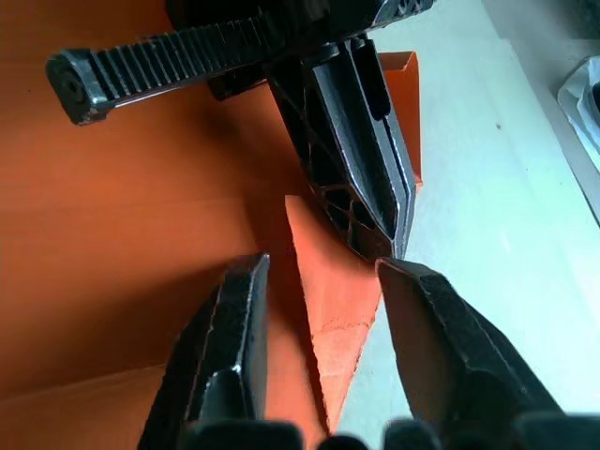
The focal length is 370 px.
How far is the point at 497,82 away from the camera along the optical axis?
216 millimetres

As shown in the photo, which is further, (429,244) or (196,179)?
(429,244)

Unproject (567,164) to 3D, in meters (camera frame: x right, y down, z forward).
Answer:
(0.165, -0.036, 0.222)

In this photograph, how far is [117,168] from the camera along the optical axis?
10.1 centimetres

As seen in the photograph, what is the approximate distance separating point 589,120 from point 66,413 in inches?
11.75

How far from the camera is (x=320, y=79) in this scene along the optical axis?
95 millimetres

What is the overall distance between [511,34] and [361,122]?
22.0cm

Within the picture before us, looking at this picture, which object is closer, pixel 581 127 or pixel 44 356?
pixel 44 356

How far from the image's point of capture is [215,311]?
0.07m

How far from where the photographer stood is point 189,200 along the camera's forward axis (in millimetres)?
108

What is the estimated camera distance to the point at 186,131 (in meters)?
0.11

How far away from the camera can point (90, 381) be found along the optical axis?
8.0 centimetres

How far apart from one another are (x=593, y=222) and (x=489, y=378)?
211 millimetres

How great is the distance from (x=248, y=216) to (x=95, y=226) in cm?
4.3

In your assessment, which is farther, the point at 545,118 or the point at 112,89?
the point at 545,118

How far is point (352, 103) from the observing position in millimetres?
101

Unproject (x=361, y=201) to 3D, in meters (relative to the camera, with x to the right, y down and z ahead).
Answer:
(0.018, -0.006, 0.107)

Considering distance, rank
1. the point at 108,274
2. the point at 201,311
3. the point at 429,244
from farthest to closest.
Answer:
the point at 429,244, the point at 108,274, the point at 201,311

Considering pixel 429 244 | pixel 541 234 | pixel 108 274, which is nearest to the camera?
pixel 108 274

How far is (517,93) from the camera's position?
0.736 feet

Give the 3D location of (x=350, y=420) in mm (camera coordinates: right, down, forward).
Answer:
(14, 55, 102)

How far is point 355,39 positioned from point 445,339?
0.08 meters
